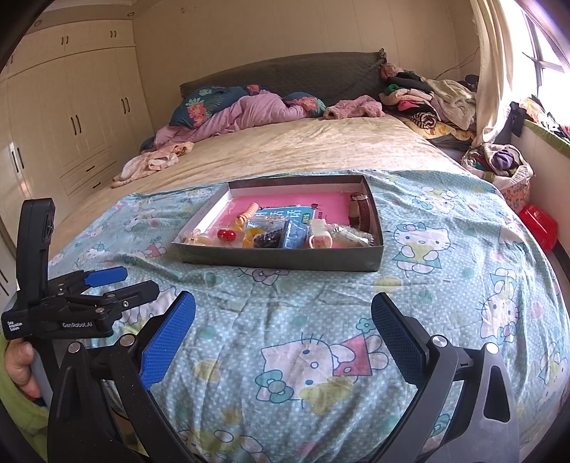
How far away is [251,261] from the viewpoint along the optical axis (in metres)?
0.29

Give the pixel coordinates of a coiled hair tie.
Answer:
(248, 214)

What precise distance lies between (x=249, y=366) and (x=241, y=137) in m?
1.23

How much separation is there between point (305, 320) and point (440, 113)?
5.756ft

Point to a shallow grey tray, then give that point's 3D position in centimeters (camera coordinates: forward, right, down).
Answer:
(281,256), at (27.1, -0.2, 2.9)

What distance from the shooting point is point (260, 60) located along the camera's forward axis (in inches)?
68.65

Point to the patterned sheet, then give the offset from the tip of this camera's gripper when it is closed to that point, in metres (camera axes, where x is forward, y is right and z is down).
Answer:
(321, 356), offset (0.057, 0.036, 0.083)

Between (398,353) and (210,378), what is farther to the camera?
(210,378)

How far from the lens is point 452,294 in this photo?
19.4 cm

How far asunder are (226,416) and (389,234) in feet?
1.03

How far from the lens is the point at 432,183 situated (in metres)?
0.42

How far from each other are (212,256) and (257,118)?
1.40 metres

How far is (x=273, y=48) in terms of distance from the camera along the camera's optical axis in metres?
1.65

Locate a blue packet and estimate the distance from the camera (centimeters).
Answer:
(294,235), 27.3 centimeters

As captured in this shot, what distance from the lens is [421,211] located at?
329 mm

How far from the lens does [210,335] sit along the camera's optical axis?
0.722ft

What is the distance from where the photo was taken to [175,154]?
104.5cm

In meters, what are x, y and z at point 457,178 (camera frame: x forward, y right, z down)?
(0.385, 0.414, -0.131)

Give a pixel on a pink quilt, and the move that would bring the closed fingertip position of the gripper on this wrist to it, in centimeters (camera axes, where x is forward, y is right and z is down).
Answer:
(249, 110), offset (124.7, -23.9, -91.5)

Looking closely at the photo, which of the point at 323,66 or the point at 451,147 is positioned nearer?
the point at 451,147

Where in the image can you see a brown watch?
[358,210]

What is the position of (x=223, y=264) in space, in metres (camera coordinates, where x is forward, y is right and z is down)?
(0.307, -0.086, 0.045)

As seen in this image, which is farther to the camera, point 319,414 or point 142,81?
point 142,81
